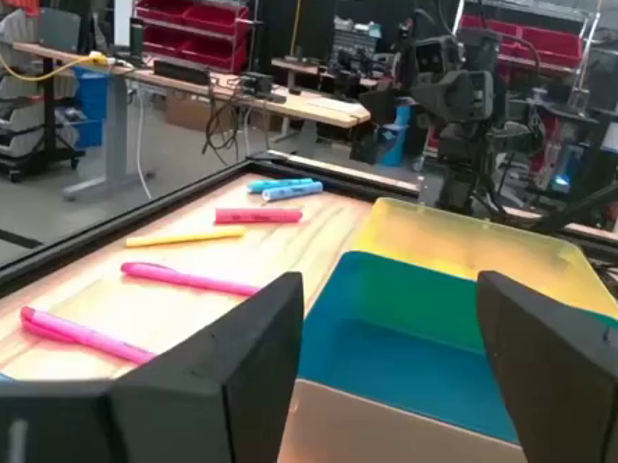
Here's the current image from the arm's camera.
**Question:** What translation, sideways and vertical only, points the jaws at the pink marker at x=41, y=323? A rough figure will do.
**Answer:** 245 millimeters to the left and 134 millimeters down

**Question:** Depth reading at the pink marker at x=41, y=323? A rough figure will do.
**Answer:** Approx. 335 millimeters

